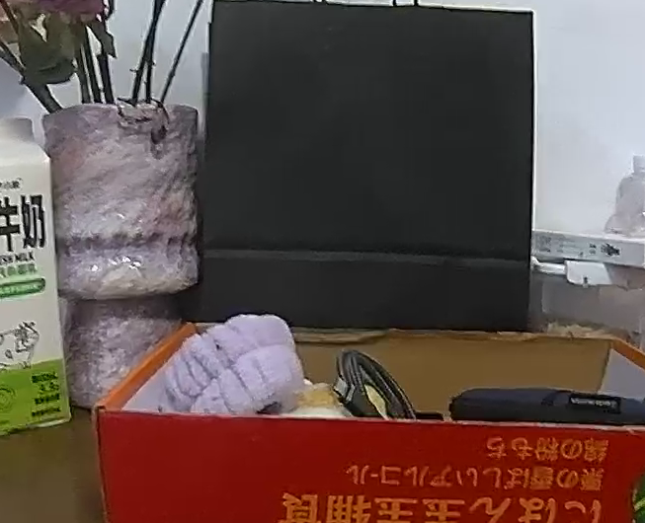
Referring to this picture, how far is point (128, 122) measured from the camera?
52.2 cm

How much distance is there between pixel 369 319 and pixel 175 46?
12.01 inches

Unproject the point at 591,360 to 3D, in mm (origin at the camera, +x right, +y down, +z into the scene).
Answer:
(206, 69, 536)

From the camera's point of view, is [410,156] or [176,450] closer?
[176,450]

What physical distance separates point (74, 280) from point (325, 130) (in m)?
0.218

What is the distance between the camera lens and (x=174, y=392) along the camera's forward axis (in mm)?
389

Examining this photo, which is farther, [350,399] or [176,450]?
[350,399]

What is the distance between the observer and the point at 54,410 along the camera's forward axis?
52.2cm

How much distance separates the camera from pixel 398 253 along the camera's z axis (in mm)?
564

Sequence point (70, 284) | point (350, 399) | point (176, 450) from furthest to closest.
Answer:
point (70, 284), point (350, 399), point (176, 450)

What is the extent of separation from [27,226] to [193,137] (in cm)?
14.6

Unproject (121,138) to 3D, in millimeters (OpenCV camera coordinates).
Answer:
(-144, -94, 525)

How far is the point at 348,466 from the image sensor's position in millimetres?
319

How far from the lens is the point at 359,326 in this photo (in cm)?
56.2

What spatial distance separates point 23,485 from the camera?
40.6cm

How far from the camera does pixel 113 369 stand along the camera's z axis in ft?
1.807

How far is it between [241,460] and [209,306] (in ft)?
0.808

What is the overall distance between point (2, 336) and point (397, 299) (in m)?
0.295

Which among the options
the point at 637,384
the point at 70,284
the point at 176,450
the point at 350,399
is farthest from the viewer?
the point at 70,284

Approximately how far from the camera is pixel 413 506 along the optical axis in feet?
1.056

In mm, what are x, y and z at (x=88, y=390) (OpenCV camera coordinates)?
(-184, 97, 554)

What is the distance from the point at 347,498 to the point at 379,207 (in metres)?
0.283

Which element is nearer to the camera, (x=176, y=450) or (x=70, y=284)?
(x=176, y=450)
